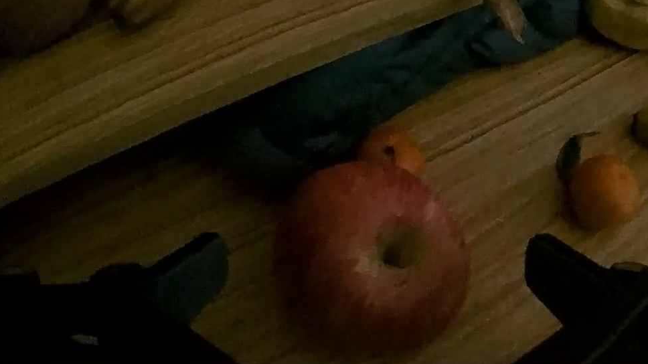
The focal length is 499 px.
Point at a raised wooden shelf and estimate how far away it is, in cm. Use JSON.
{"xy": [304, 16], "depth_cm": 18.3}
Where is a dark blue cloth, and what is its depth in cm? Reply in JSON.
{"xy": [372, 76], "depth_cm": 19.5}
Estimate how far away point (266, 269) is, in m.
0.196
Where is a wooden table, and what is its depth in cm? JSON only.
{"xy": [506, 137], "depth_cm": 23.4}
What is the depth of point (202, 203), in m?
0.211
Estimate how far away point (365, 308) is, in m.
0.146
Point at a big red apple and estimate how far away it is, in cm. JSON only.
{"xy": [372, 257], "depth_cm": 14.9}
